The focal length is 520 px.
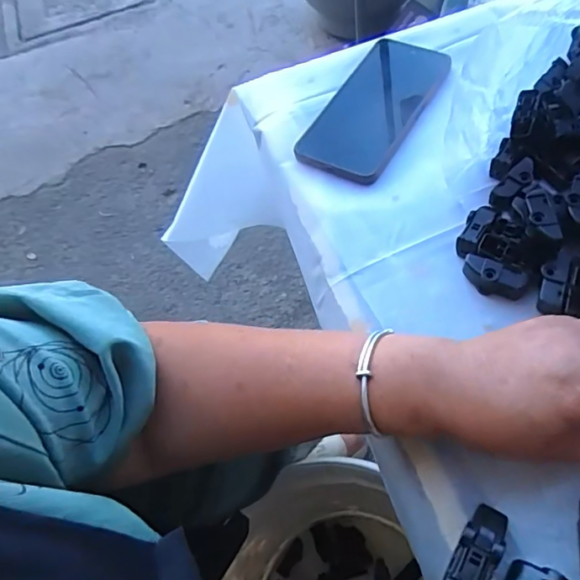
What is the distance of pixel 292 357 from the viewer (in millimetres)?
304

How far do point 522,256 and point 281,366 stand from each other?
184 mm

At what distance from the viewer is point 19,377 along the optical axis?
0.869 ft

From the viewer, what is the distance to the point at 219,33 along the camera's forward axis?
1451 millimetres

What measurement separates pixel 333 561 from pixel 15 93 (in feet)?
4.313

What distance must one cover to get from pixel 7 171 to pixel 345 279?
1.190 metres

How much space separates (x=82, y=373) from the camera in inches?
11.45

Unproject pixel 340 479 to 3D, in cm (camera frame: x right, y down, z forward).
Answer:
(5.6, 20.0, 54.7)

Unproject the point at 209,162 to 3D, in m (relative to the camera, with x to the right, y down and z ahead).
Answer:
(-0.079, -0.134, 0.561)

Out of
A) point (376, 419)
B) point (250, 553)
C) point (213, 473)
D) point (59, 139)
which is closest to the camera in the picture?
point (376, 419)

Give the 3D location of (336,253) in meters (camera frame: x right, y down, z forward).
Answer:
(0.037, -0.028, 0.387)

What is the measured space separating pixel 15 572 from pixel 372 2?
1321mm

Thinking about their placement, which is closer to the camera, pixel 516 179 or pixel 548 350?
pixel 548 350

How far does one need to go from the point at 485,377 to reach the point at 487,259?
110 millimetres

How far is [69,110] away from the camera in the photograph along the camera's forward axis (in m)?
1.375

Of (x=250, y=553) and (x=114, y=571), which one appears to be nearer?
(x=114, y=571)

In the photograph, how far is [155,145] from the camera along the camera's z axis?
4.249 ft

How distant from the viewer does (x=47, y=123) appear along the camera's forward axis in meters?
1.378

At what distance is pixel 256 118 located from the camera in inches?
19.11

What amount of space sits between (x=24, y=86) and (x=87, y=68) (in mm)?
152

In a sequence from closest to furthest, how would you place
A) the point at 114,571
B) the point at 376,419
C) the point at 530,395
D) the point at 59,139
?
1. the point at 114,571
2. the point at 530,395
3. the point at 376,419
4. the point at 59,139

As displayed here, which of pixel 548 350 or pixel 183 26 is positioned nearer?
pixel 548 350

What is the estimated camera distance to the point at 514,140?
38.3cm
